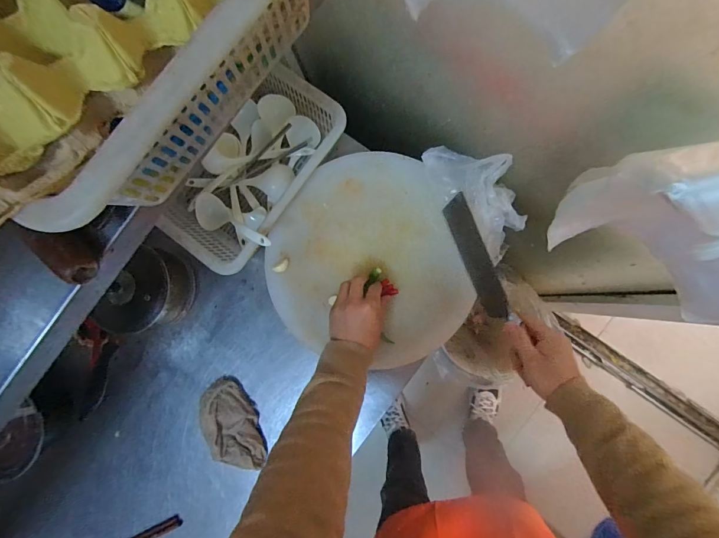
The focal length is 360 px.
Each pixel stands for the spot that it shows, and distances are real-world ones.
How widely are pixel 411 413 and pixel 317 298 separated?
933mm

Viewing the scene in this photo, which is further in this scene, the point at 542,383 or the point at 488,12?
the point at 542,383

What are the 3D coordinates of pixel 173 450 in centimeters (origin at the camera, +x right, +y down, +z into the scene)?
(-35.0, 34.3, 69.4)

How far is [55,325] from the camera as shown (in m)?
0.328

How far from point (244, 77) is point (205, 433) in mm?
617

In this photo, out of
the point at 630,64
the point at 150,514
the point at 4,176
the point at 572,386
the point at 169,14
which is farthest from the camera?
the point at 150,514

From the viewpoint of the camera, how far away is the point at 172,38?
0.228m

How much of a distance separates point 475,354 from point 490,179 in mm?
766

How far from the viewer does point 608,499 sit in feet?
1.327

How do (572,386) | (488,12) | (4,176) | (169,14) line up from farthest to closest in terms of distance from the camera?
(572,386) → (488,12) → (169,14) → (4,176)

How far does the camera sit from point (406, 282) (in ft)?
2.035

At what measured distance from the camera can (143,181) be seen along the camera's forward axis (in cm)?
26.0

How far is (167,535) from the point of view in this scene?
26.78 inches

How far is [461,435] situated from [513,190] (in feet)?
3.346

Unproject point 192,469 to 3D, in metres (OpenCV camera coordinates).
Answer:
(-0.310, 0.376, 0.687)

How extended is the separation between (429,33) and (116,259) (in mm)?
402

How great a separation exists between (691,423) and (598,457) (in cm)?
129.8

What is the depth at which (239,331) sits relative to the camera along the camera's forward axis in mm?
708

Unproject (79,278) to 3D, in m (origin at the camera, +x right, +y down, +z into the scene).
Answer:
(-0.223, 0.008, 0.297)

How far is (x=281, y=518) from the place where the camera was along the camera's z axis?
349mm

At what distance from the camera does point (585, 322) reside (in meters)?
1.342

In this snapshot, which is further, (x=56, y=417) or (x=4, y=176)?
(x=56, y=417)

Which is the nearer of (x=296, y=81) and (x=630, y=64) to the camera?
(x=630, y=64)
